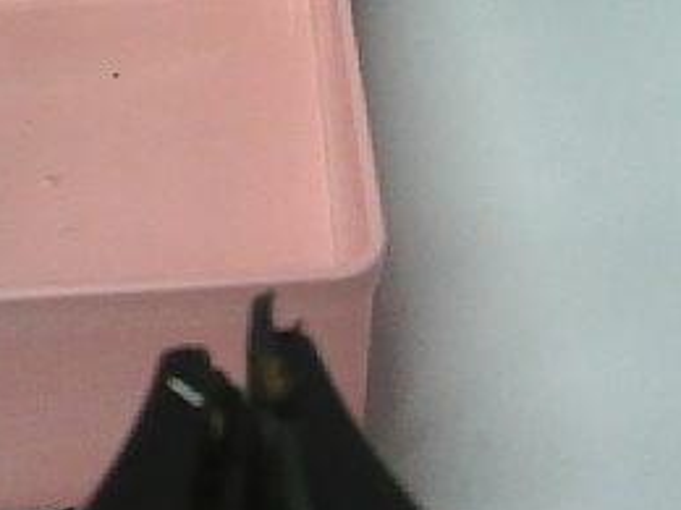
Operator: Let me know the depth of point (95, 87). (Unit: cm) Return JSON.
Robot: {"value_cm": 55}
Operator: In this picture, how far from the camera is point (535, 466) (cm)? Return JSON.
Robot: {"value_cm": 41}
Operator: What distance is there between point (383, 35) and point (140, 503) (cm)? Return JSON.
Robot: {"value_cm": 51}
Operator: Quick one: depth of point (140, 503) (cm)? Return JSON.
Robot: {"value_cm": 9}
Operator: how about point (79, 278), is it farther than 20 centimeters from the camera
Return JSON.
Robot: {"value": true}
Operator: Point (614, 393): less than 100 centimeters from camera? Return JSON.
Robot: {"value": true}
